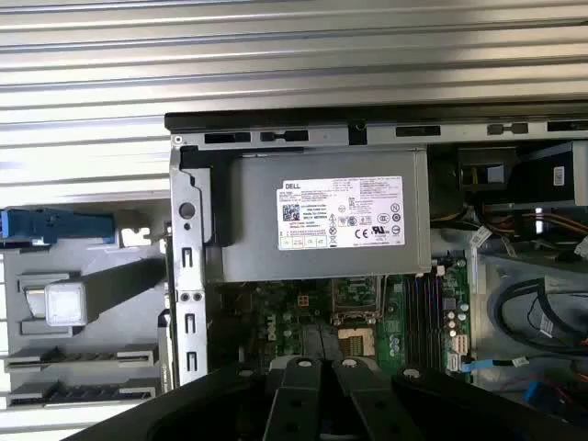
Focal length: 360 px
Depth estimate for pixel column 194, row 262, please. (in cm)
20.8 centimeters
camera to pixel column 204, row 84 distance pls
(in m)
0.376 meters
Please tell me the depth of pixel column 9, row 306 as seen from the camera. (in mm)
368 millimeters
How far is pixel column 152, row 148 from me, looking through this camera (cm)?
37.7 centimeters
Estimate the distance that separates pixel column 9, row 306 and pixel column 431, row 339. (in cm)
43.1 centimeters
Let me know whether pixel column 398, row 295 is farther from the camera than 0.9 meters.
No
